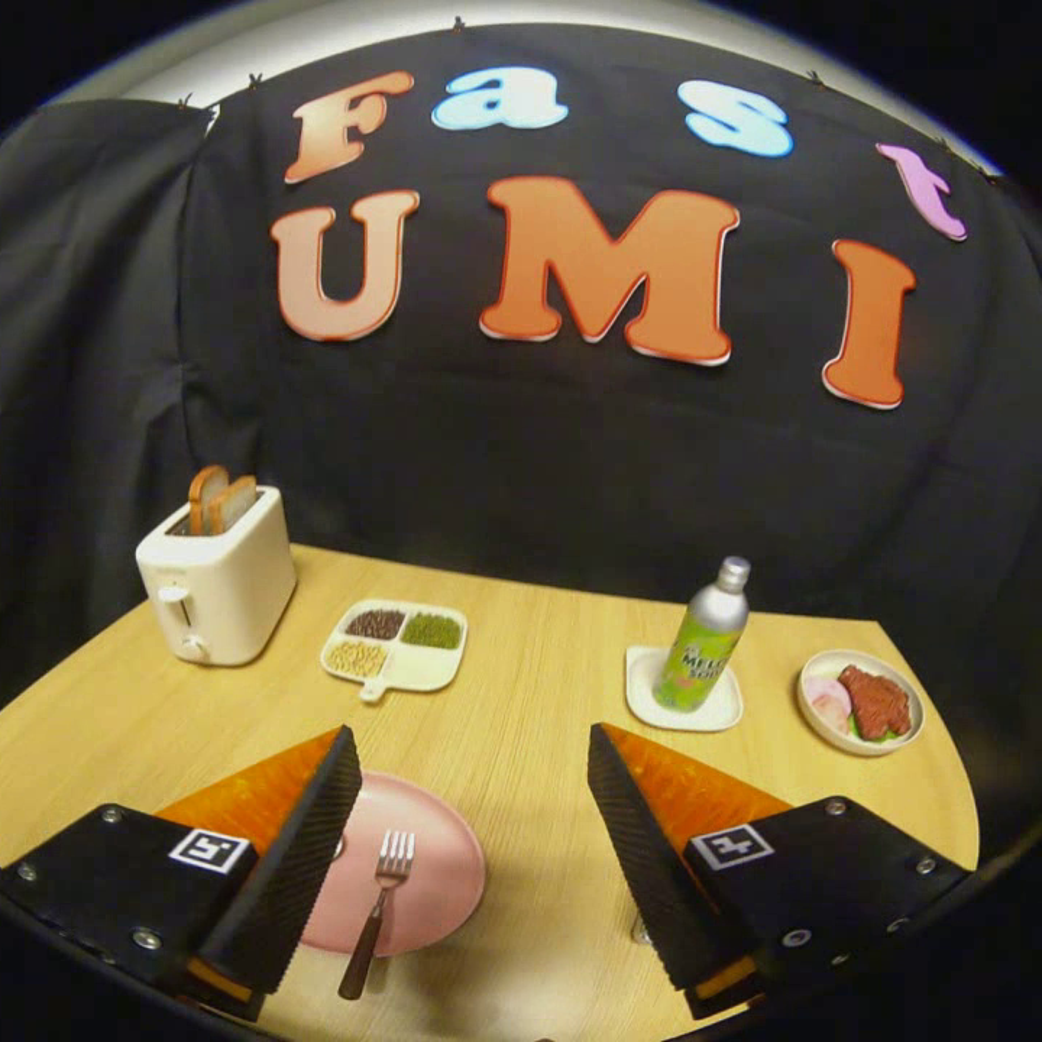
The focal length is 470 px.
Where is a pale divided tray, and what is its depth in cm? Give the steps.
Location: (395, 649)
Opposite edges: (323, 650), (462, 650)
Size in the image = 462 - 323 = 139 px
Actual size ≈ 16.3 cm
Distance from the camera = focal length * actual size / size in the image = 470 * 16.3 / 139 = 55.1 cm
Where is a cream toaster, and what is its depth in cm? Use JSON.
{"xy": [219, 586], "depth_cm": 43.6}
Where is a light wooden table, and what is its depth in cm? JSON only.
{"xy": [523, 724], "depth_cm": 44.8}
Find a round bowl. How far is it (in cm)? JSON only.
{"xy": [860, 702], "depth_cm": 39.6}
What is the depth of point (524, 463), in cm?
70.5
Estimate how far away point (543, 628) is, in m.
0.61
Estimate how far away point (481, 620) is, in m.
0.63
